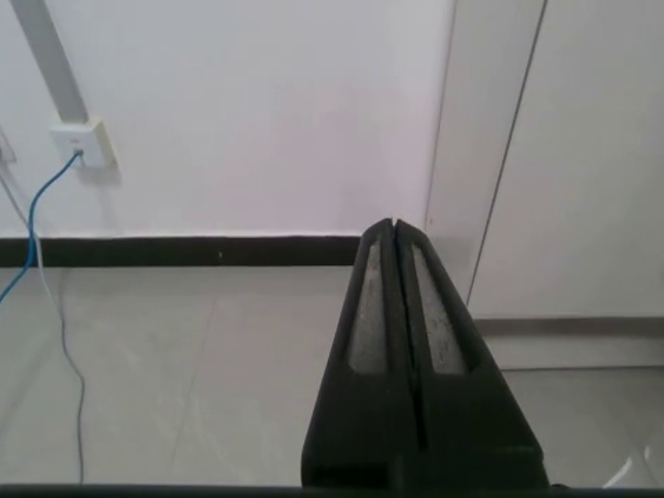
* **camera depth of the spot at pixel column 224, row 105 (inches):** 26.7
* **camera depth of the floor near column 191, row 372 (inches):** 27.5
